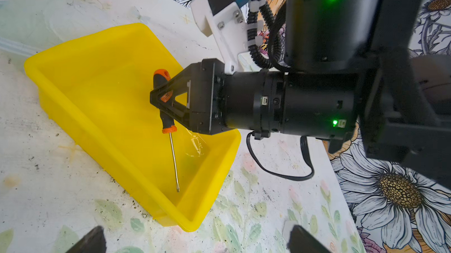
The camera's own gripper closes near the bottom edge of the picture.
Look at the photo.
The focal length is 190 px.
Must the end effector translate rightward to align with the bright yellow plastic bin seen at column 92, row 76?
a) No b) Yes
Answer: a
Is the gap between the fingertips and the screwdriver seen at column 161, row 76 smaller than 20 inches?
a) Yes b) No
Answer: a
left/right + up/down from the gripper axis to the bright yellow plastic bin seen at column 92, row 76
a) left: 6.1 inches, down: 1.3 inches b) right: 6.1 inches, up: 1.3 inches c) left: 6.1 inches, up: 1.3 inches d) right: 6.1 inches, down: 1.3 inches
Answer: c
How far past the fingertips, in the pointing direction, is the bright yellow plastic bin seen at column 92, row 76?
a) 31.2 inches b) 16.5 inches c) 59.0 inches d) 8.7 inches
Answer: d
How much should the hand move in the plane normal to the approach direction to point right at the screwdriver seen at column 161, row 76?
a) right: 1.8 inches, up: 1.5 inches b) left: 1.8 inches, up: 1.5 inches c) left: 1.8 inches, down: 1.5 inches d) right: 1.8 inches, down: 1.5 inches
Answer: b
